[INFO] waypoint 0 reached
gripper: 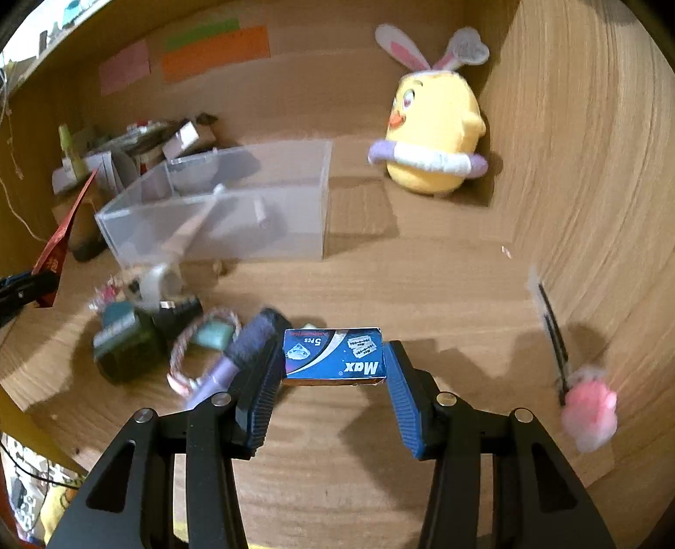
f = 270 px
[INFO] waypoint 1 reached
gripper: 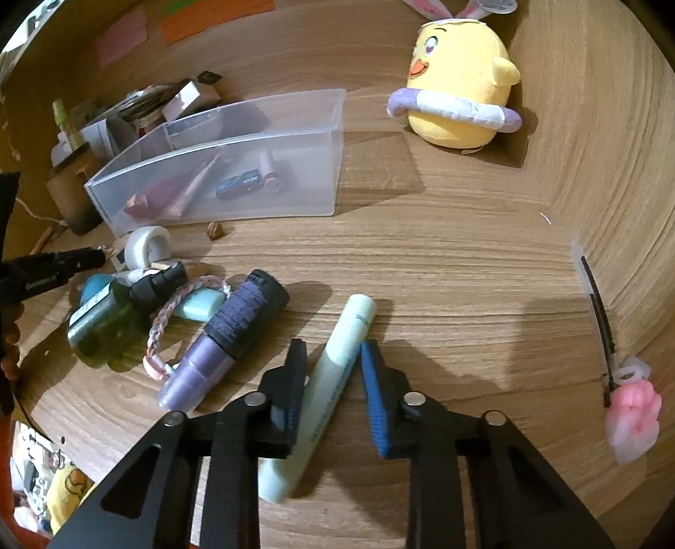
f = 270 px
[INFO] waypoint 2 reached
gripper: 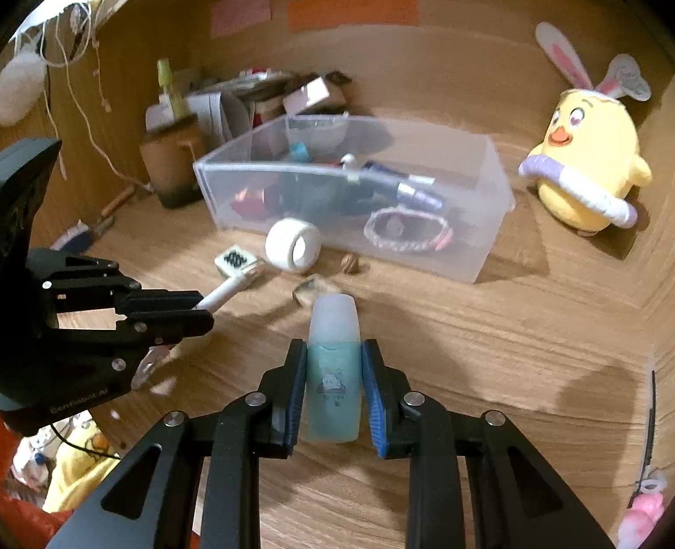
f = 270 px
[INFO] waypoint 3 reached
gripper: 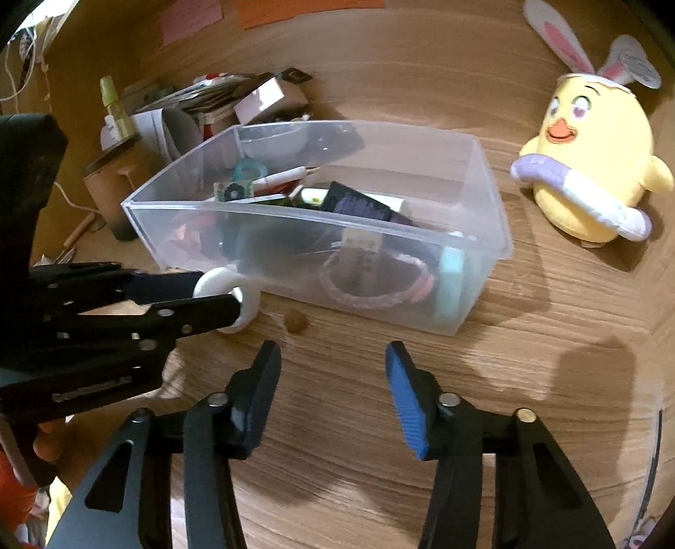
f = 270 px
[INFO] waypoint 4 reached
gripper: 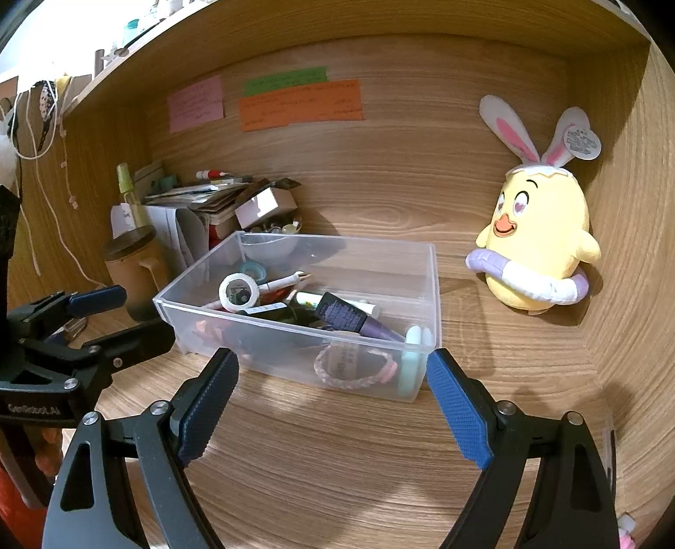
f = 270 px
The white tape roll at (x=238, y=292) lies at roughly 27.8 centimeters from the camera.
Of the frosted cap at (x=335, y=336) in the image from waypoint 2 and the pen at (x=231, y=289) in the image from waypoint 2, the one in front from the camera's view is the frosted cap.
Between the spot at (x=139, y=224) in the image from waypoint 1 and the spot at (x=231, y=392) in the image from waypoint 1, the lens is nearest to the spot at (x=231, y=392) in the image from waypoint 1.
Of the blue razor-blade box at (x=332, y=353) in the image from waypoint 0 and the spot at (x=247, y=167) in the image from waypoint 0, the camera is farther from the spot at (x=247, y=167) in the image from waypoint 0.
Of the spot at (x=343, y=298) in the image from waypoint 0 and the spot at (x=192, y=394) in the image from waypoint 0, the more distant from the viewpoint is the spot at (x=343, y=298) in the image from waypoint 0.
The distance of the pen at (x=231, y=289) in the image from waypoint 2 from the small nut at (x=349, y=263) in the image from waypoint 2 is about 8.8 centimeters.
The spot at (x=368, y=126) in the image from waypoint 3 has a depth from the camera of 21.8 centimeters.
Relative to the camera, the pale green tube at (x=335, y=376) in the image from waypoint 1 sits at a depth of 10.9 centimeters.
